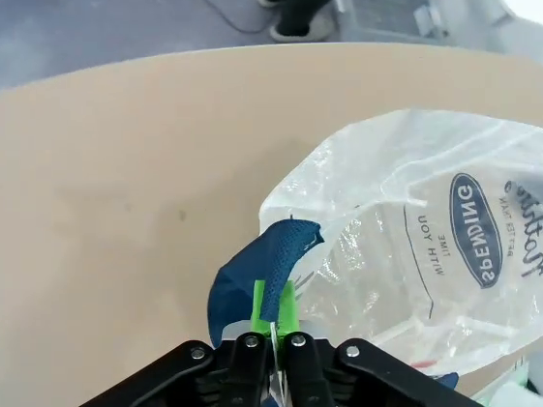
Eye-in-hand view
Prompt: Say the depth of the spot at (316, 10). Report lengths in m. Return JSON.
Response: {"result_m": 1.075}

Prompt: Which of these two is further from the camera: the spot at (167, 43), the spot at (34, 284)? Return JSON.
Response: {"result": "spot at (167, 43)"}

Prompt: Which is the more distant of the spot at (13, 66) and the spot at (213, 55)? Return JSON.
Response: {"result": "spot at (13, 66)"}

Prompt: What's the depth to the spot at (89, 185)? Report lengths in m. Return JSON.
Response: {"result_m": 0.344}

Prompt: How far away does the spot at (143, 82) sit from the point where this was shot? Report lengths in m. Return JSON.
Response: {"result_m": 0.360}

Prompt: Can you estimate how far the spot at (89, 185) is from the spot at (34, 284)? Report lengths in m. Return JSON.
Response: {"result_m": 0.131}

